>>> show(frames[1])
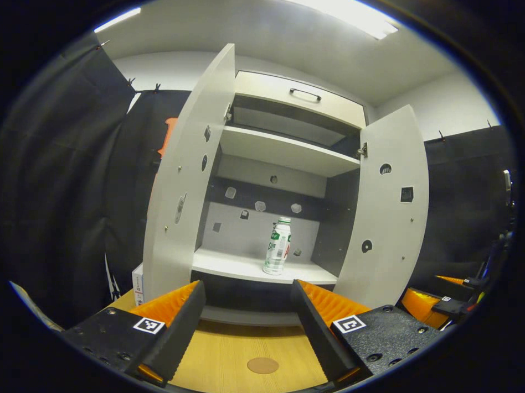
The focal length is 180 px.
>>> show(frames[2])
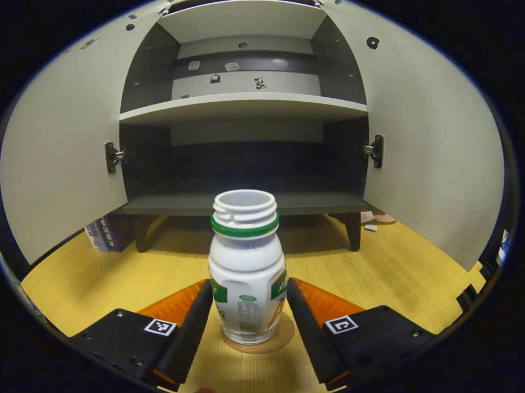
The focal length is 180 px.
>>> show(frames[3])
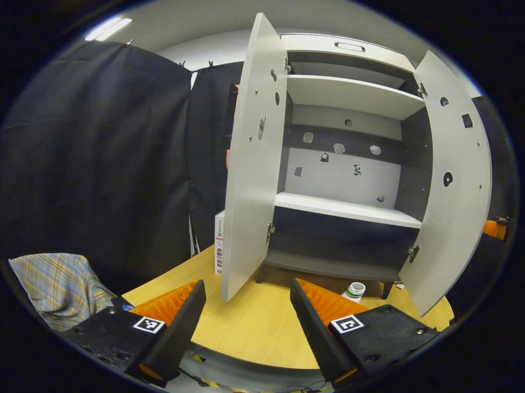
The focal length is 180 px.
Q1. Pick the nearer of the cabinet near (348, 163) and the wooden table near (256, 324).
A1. The wooden table.

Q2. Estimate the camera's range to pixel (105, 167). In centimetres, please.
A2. About 55.3 cm.

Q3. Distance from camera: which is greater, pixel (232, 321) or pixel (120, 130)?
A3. Pixel (120, 130).

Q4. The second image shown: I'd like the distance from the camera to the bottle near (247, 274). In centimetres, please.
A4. About 9.5 cm.

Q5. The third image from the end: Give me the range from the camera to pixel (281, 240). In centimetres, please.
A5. About 49.3 cm.

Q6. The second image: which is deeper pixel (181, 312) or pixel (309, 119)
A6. Pixel (309, 119).

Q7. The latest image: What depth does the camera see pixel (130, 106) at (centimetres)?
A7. About 59.2 cm.

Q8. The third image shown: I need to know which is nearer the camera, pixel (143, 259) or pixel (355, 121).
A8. Pixel (355, 121).

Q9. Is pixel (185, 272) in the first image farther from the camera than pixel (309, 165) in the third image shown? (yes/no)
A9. No.

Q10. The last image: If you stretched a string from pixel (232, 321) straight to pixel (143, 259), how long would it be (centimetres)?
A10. About 73.8 cm.

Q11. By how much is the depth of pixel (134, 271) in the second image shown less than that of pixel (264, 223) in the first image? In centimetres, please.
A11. 48.6 cm.

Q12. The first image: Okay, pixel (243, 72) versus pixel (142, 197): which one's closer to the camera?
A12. Pixel (243, 72).

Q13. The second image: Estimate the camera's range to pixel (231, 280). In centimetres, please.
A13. About 9.5 cm.

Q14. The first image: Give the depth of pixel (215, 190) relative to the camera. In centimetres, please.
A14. About 71.6 cm.

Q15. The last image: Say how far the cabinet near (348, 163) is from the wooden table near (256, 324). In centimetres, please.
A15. About 72.1 cm.

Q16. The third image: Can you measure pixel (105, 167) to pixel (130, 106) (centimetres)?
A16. About 37.5 cm.

